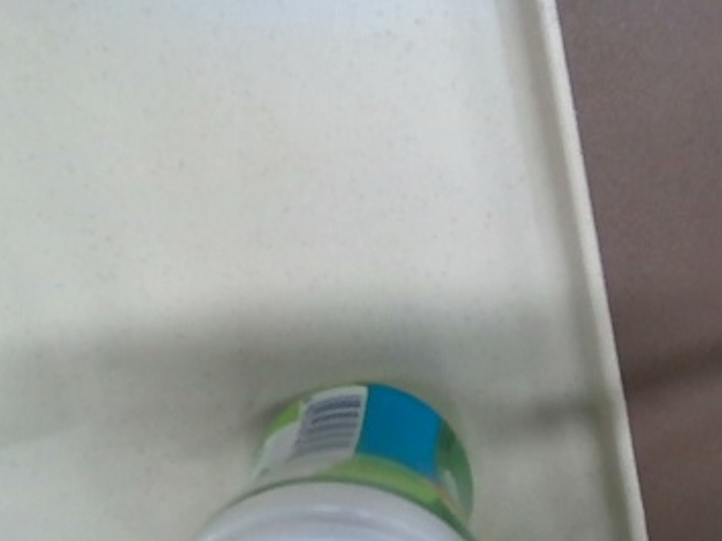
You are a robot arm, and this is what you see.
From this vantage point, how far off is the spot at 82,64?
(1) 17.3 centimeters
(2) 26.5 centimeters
(1)
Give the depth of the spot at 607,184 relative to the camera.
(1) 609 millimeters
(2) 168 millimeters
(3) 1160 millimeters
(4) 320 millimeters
(2)
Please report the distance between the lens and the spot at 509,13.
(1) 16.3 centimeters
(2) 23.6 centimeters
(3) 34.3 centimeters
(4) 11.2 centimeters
(1)
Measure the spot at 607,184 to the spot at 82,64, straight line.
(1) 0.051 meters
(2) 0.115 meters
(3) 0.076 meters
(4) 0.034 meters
(2)
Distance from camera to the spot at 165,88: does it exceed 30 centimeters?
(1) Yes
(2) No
(2)
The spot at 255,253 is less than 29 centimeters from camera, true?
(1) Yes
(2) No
(1)
